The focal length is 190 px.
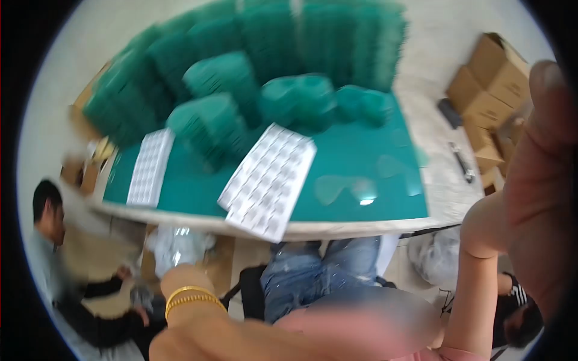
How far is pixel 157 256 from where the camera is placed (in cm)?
73.3

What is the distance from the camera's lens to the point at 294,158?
460mm

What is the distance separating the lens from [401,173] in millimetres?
470

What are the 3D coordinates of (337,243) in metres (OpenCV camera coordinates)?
(0.114, 0.193, 0.558)

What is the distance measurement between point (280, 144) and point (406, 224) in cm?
39.3

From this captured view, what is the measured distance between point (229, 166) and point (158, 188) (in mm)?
268

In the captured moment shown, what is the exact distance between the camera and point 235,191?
427 mm

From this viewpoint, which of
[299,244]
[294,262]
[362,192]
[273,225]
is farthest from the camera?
[299,244]

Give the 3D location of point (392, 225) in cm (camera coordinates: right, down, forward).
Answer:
(22.9, 10.6, 41.8)

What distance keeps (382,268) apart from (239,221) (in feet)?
3.425

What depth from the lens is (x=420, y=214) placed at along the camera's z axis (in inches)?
16.80

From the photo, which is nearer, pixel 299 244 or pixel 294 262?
pixel 294 262

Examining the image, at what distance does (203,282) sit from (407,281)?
1.330 metres

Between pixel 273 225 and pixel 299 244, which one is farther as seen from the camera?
pixel 299 244

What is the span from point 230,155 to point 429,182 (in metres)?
0.561

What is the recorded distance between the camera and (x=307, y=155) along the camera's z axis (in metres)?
0.471

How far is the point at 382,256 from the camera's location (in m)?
1.052

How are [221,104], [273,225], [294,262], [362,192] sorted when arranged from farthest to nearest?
[294,262] → [362,192] → [273,225] → [221,104]

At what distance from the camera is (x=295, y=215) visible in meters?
0.435

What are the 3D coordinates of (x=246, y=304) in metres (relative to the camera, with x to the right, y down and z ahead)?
(-0.197, 0.441, 0.547)

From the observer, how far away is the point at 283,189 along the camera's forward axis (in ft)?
1.414

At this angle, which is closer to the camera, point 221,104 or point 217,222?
point 221,104

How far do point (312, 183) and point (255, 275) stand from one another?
429 millimetres
